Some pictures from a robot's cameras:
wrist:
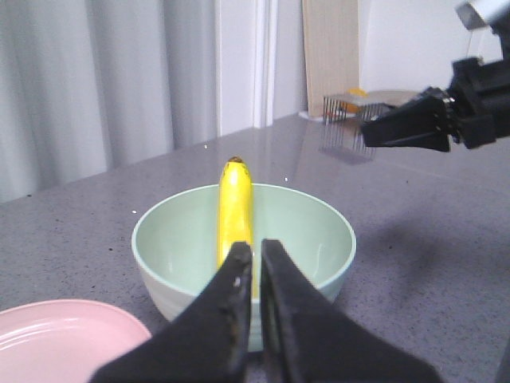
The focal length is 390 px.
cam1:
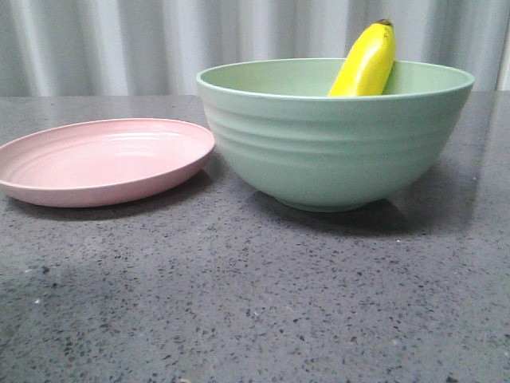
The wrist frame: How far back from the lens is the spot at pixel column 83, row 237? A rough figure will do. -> 496 millimetres.
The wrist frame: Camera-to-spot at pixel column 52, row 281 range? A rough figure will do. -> 418 millimetres.
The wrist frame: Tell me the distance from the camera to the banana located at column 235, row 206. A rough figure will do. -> 411 millimetres.
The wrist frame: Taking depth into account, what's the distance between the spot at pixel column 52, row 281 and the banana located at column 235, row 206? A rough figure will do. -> 208 millimetres.
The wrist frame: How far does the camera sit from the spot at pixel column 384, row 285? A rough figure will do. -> 451 millimetres.
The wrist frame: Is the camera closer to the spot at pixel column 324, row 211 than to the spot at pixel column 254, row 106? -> Yes.
